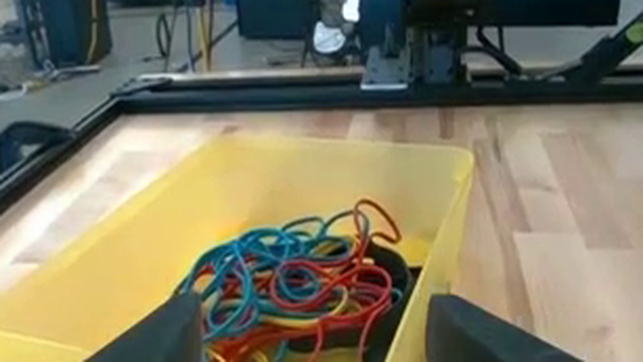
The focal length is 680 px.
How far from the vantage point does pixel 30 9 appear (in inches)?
132.23

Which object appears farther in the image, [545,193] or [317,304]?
[545,193]

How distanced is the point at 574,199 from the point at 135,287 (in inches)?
11.99

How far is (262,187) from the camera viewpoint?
18.06 inches

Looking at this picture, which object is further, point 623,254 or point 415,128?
point 415,128

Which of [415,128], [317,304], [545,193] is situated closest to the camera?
[317,304]

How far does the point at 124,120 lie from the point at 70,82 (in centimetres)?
270.5

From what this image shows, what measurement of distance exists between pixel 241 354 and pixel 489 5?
1.654 feet

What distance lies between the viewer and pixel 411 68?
71.5 cm

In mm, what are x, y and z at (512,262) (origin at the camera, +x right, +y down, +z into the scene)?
(111, 49, 413)

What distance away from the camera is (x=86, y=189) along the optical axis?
51.6cm

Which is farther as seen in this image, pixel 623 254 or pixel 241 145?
pixel 241 145

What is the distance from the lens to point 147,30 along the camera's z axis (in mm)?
3802

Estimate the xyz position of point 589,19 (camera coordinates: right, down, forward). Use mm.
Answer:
(358, -217, 961)

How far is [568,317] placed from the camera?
1.203 ft

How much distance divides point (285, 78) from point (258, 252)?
1.342 feet

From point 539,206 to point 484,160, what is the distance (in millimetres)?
78

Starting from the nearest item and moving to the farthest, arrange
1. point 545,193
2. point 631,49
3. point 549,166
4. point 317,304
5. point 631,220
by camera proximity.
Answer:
point 317,304, point 631,220, point 545,193, point 549,166, point 631,49

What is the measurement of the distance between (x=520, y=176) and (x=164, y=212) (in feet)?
0.870

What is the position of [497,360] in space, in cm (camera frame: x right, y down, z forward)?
(2.1, 2.2, 8.3)

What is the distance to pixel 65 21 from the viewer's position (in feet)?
11.050

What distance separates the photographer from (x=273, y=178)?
45.7cm

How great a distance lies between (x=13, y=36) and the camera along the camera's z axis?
11.478ft
